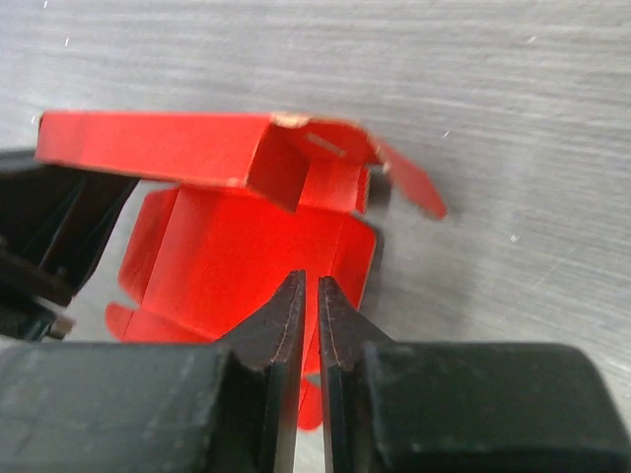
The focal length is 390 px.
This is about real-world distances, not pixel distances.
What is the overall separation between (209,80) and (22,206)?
0.127 meters

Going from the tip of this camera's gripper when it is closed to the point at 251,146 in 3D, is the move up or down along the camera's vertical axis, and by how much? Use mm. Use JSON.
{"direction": "up", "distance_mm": 45}

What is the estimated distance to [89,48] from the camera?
297mm

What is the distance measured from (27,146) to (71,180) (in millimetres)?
214

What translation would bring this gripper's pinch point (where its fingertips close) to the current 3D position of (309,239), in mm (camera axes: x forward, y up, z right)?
(40, 16, -1)

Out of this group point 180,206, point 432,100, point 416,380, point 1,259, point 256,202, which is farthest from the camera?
point 180,206

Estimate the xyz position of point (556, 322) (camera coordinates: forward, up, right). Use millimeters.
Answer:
(145, -33, 91)

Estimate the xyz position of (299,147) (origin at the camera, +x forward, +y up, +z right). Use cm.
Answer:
(13.2, 3.0, -0.6)

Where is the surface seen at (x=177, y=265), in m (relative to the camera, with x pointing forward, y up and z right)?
(0.228, -0.017, -0.082)

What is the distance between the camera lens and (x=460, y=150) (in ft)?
0.542

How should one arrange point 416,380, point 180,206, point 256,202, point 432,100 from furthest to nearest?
point 180,206
point 256,202
point 432,100
point 416,380

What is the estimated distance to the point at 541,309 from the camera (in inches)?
5.80

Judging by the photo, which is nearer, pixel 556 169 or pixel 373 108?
pixel 556 169

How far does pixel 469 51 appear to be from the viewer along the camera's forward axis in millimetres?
166

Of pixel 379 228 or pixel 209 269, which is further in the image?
pixel 209 269

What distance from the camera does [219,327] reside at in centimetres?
21.0

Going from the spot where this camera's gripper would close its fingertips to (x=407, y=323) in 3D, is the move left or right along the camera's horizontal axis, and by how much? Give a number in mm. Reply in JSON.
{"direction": "right", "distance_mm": 43}

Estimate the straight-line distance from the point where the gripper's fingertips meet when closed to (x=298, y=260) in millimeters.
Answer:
42

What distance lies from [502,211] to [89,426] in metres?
0.159

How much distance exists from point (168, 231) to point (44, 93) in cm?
20.2

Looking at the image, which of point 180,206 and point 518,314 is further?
point 180,206

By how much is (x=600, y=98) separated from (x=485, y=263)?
0.075 metres

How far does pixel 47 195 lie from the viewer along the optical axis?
0.167 metres

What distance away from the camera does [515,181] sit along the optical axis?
0.508 ft

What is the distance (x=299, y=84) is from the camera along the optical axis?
0.206m

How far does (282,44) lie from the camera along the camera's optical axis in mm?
212
